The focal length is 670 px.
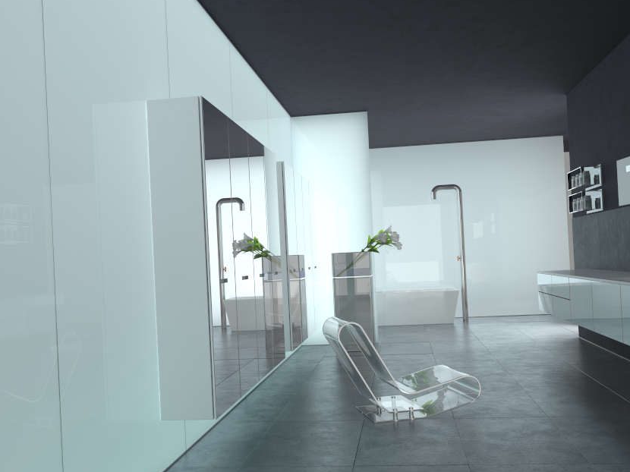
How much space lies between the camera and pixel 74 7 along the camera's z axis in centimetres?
370

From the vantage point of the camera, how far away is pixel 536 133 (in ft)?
46.0

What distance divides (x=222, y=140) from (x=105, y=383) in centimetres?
211

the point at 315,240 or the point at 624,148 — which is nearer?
the point at 624,148

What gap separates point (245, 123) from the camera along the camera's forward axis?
7.76m

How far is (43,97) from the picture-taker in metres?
3.31

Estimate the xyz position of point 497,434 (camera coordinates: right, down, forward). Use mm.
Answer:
(1407, 1530, 5152)

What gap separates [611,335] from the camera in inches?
251

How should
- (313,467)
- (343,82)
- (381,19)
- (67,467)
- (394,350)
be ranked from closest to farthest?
(67,467), (313,467), (381,19), (343,82), (394,350)

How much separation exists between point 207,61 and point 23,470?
4.29 m

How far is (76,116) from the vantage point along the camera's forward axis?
364 centimetres

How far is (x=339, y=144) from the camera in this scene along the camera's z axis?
11.0m

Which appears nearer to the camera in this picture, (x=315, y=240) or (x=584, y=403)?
(x=584, y=403)

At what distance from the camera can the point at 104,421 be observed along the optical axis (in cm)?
375

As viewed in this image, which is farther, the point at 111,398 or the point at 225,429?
the point at 225,429

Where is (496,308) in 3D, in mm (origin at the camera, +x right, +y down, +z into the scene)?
(3888, 1551, 14363)

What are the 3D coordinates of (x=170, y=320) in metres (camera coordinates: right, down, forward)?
(-0.99, 0.58, 4.62)

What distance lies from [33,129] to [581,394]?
543 cm

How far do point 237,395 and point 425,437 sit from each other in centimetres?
148

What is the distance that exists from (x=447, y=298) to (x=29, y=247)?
11034mm

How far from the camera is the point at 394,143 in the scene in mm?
14299

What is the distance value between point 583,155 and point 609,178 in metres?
1.23

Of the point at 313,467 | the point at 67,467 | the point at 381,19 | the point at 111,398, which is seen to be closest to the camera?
the point at 67,467
